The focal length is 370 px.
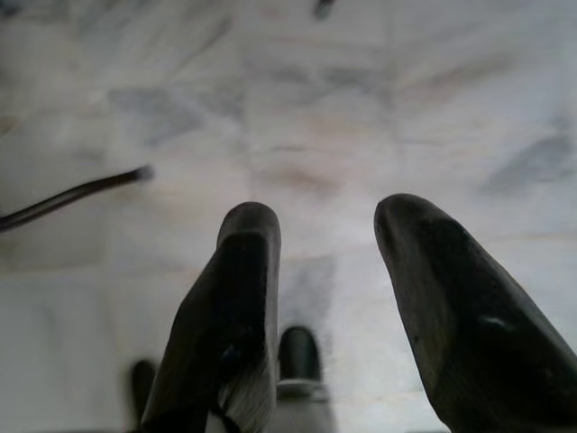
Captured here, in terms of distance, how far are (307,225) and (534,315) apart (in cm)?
59.3

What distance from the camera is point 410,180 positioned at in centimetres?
65.2

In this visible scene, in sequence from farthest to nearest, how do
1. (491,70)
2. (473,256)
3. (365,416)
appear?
(491,70) > (365,416) > (473,256)

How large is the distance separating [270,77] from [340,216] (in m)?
0.33

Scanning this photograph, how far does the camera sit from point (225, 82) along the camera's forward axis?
2.484ft

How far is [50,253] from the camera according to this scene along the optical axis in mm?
768

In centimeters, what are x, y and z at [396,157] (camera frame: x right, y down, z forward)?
(20.0, -9.9, 66.2)

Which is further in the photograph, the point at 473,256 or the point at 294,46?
the point at 294,46

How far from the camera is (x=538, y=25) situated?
78.9cm

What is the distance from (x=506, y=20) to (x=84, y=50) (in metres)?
0.95

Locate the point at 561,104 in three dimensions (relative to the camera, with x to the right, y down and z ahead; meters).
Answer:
(0.570, -0.222, 0.743)

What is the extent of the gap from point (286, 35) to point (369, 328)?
610mm

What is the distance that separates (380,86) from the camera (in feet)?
2.34

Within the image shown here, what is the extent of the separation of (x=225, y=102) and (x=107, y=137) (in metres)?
0.28

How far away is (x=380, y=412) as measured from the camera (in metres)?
0.60

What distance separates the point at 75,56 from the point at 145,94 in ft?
0.67

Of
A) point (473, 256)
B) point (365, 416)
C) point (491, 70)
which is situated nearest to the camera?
point (473, 256)

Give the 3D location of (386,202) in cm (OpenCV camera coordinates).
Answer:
(2.7, -0.2, 10.0)

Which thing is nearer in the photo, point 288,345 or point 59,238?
point 288,345

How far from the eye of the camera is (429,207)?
0.09 meters

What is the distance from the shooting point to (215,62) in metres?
0.77

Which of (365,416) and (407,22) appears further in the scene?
(407,22)

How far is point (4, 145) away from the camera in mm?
805
